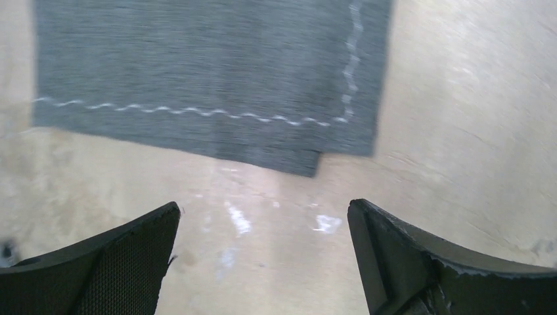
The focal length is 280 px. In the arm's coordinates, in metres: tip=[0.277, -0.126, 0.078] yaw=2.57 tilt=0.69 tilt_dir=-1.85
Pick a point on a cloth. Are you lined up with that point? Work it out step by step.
Cloth: pixel (240, 81)
Spot straight below the gripper: (292, 178)
Offset right in the picture ≈ -0.038 m
Offset up in the picture ≈ 0.071 m
Picture right, in the arm's axes = (cos(yaw), sin(yaw)) = (cos(2.57), sin(2.57)) = (-0.841, 0.541)
Picture up, in the arm's axes = (-sin(yaw), cos(yaw)) = (-0.541, -0.841)
Move = offset right · picture right + offset up · picture up = -0.038 · (-0.841, 0.541) + 0.071 · (-0.541, -0.841) = (-0.006, -0.080) m
Goal = tip + move = (0.277, -0.126) + (-0.006, -0.080) = (0.271, -0.206) m
Length of the move = √((-0.006)² + (-0.080)²) = 0.080 m
Lined up (within 0.02 m)? 0.080 ≥ 0.02, so no
